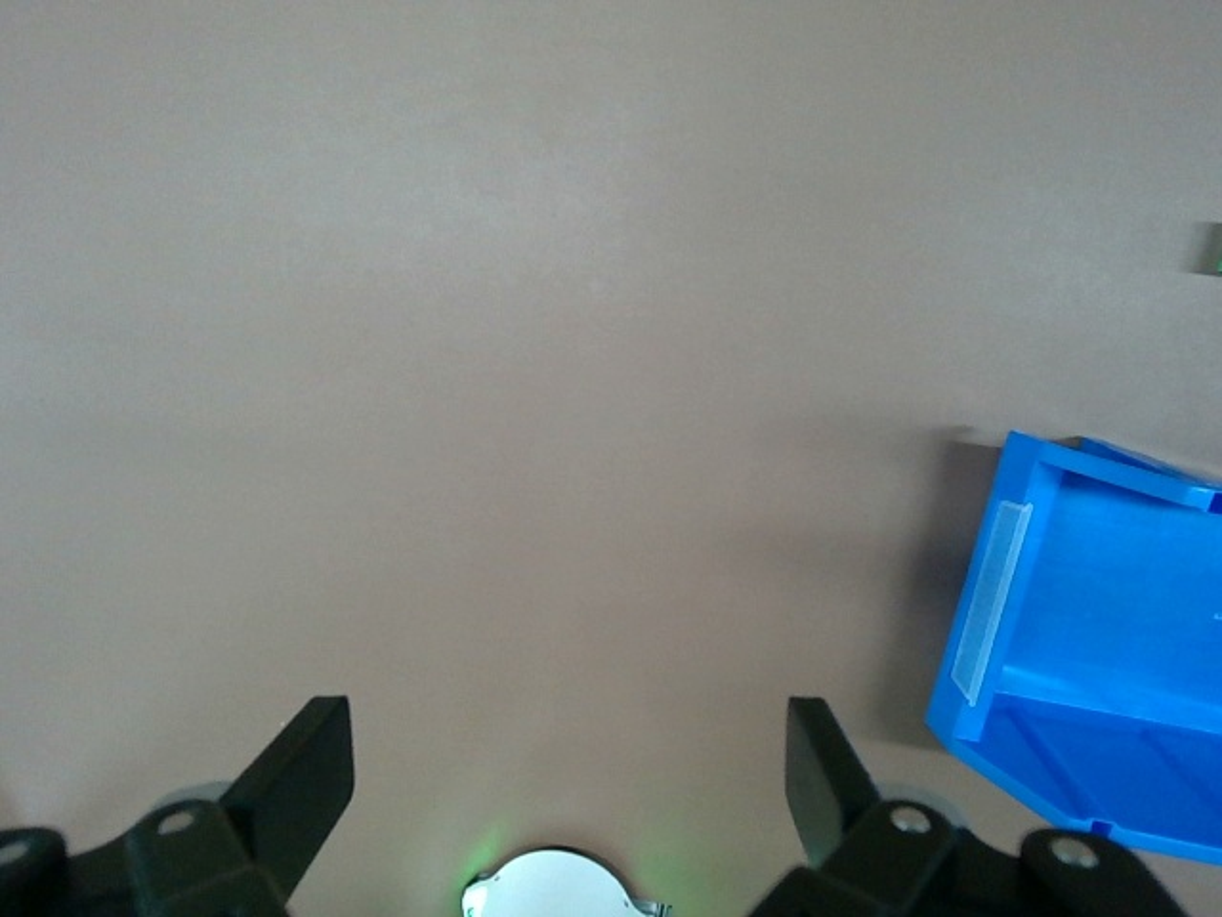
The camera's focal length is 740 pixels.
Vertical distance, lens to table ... 0.590 meters
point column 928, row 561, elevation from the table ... 0.000 meters
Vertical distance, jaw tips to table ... 0.446 meters
